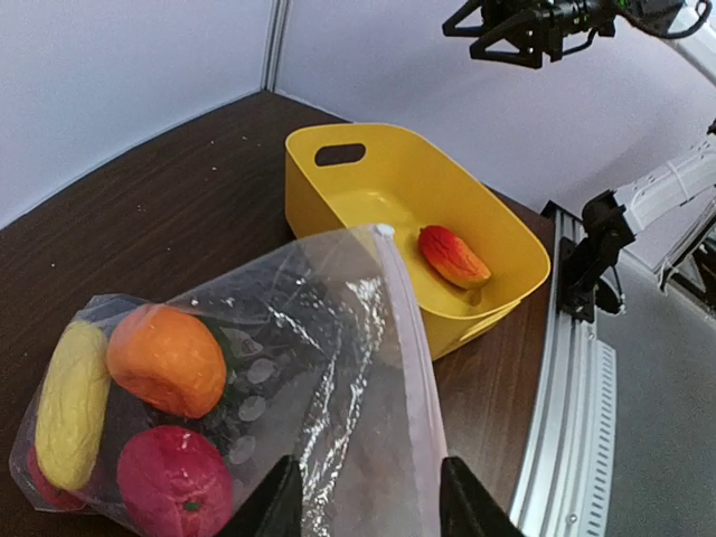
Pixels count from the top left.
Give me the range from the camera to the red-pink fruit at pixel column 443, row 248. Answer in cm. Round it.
46 centimeters

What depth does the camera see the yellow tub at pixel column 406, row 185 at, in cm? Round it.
54 centimeters

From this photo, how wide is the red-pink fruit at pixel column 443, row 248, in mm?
49 millimeters

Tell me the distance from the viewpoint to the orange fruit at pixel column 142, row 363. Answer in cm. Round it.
18 centimeters

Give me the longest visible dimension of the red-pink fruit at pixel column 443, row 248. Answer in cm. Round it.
10 centimeters

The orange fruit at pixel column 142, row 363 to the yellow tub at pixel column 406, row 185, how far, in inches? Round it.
17 inches

